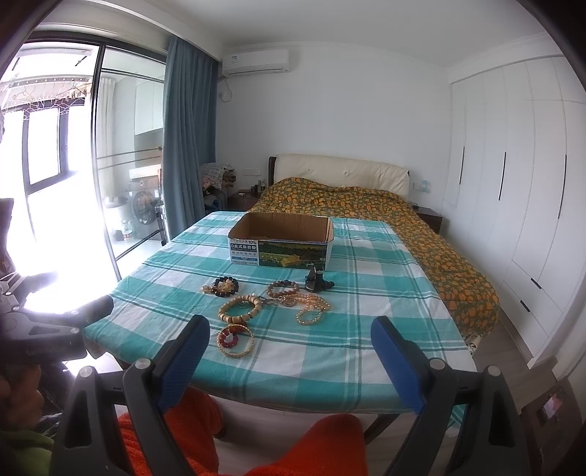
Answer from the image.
pixel column 388, row 122 camera depth ... 2.21 metres
pixel column 254, row 311 camera depth ... 0.43 metres
pixel column 292, row 79 camera depth ... 2.15 metres
